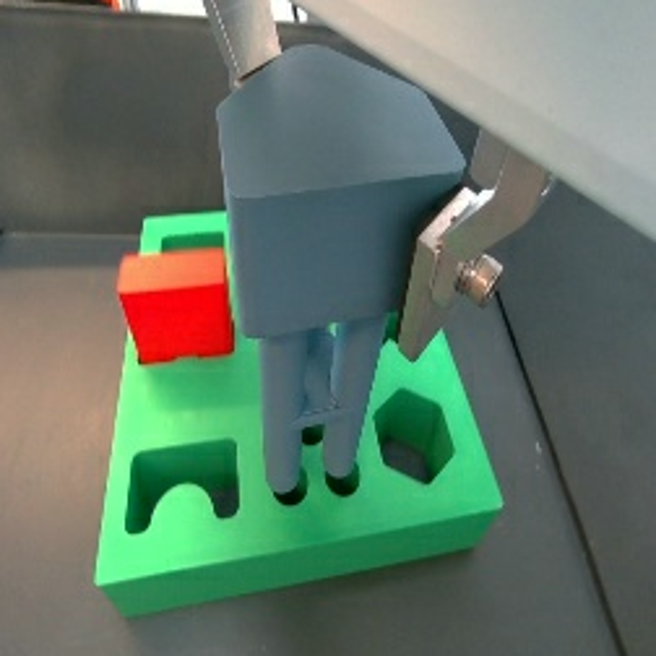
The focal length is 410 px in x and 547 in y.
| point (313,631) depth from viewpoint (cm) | 24.5 |
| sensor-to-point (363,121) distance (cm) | 12.8 |
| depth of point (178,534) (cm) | 21.9 |
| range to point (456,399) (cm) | 27.9 |
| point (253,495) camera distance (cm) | 23.4 |
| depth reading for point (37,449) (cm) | 28.9 |
